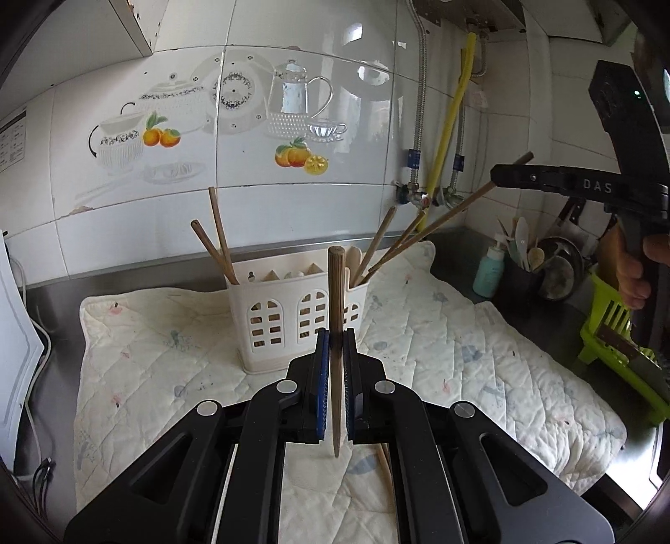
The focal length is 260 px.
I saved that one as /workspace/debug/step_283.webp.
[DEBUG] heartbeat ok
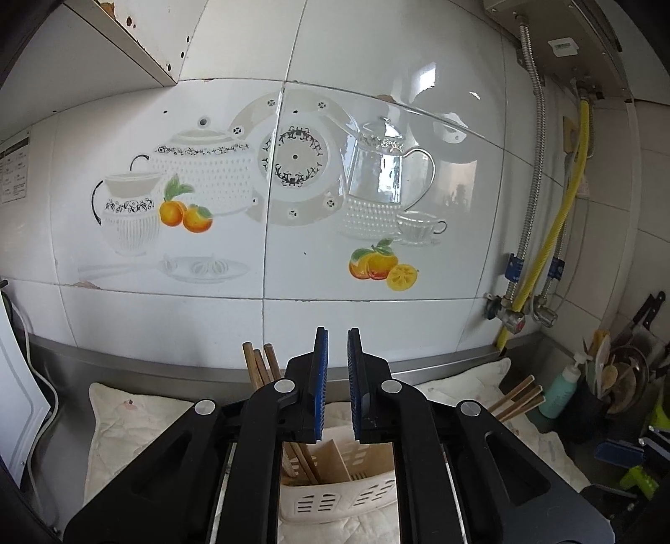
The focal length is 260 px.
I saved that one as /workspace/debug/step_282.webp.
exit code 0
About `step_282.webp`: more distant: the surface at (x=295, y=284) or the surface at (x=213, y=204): surface at (x=295, y=284)
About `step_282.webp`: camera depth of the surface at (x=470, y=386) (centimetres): 42.1
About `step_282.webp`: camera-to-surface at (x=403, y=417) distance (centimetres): 6.2
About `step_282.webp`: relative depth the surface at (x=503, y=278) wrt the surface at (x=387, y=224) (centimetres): 9.0
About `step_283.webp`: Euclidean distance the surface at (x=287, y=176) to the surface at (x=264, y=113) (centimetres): 12.1
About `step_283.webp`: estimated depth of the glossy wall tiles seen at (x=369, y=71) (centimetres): 39.1
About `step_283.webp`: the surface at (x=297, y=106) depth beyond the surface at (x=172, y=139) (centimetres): 7.0
